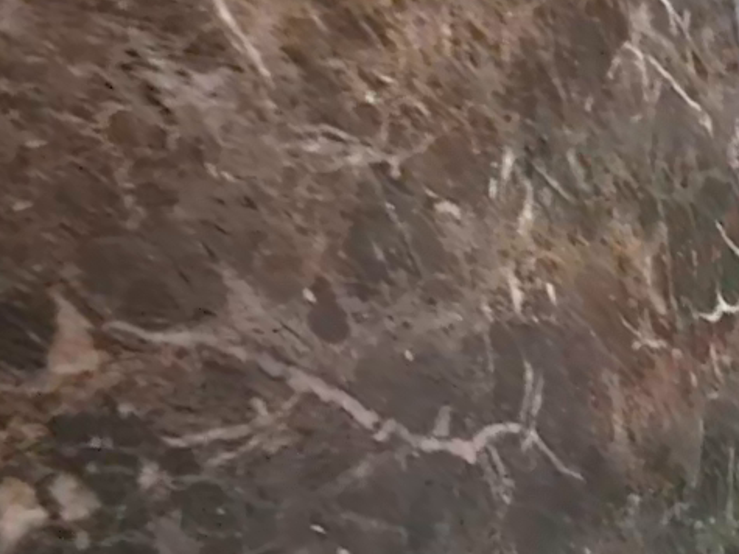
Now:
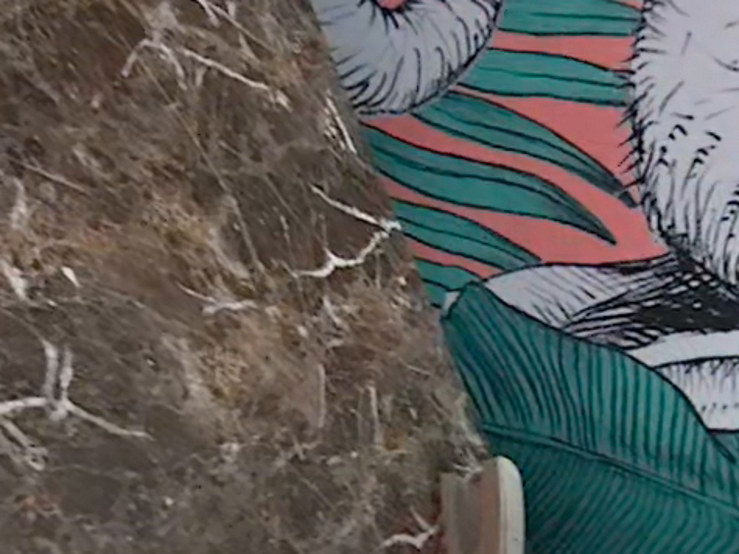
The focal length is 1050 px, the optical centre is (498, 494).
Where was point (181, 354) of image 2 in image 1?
[613, 390]
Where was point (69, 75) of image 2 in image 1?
[574, 72]
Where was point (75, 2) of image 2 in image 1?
out of view
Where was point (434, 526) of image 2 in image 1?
out of view
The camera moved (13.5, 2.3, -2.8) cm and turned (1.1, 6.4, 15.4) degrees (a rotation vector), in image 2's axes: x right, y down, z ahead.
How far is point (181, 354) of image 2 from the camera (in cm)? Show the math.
Match in image 1: (613, 390)
Lens distortion: small, but non-square pixels can throw off triangulation
Estimated depth ≈ 48.8 cm
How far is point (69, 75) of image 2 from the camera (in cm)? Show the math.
Match in image 1: (574, 72)
Lens distortion: small, but non-square pixels can throw off triangulation
Estimated depth ≈ 48.3 cm
